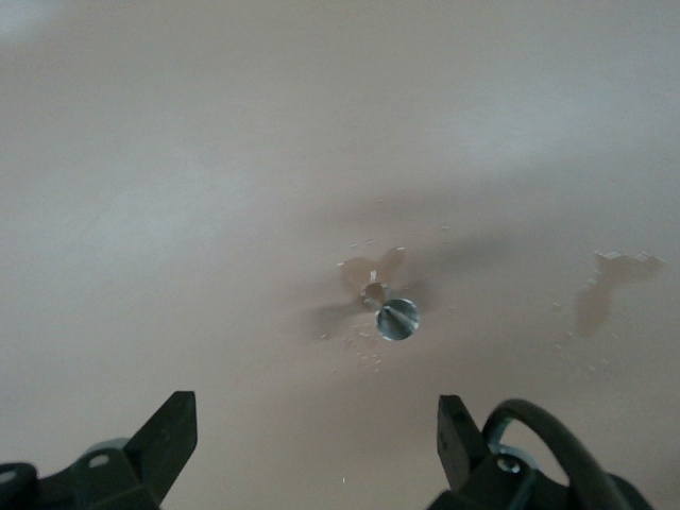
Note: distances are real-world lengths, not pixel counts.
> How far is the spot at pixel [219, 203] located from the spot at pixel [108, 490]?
46.1cm
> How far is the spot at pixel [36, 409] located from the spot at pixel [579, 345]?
75.8cm
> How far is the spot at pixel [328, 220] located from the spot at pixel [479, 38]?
31.0cm
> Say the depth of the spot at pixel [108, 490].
9.1cm
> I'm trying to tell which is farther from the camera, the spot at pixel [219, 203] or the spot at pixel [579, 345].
The spot at pixel [579, 345]
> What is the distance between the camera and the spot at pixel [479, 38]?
53.6cm
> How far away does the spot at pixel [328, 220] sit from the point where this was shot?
54.3cm
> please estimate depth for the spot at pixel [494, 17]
53.5cm
